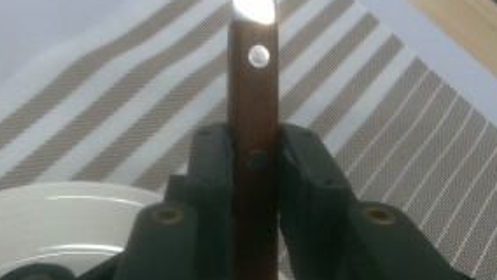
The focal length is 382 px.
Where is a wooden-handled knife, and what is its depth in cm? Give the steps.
Pixel: (251, 86)
Endpoints: (230, 129), (278, 129)
Size in pixels = 278 − 230 = 48 px
Physical size ≈ 1.1 cm
Depth = focal length × physical size / size in pixels = 382 × 1.1 / 48 = 8.8 cm
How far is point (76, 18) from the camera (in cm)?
21.9
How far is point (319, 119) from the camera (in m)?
0.23
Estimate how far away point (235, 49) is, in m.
0.09
